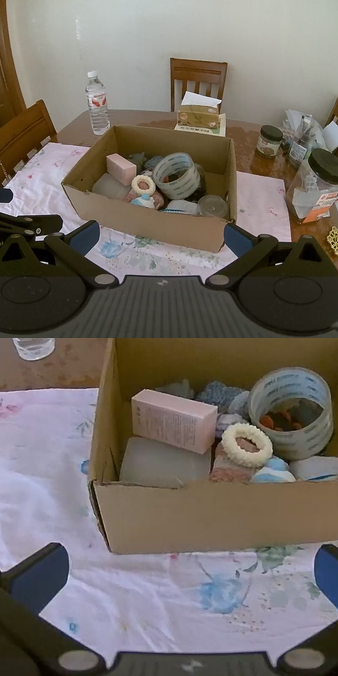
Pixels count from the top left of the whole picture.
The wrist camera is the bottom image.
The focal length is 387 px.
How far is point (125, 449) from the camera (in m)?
0.38
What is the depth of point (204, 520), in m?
0.29
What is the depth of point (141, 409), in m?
0.36
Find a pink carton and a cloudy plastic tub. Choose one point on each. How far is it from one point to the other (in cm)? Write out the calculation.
Pink carton: at (173, 420), depth ≈ 35.5 cm
Cloudy plastic tub: at (165, 464), depth ≈ 35.7 cm
Difference in the image plane ≈ 4.2 cm
Depth difference = 35.7 - 35.5 = 0.2 cm
Straight-line distance = sqrt(difference in the image plane^2 + depth difference^2) = sqrt(4.2^2 + 0.2^2) = 4.2 cm
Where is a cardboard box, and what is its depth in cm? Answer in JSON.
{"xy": [247, 516], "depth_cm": 28.8}
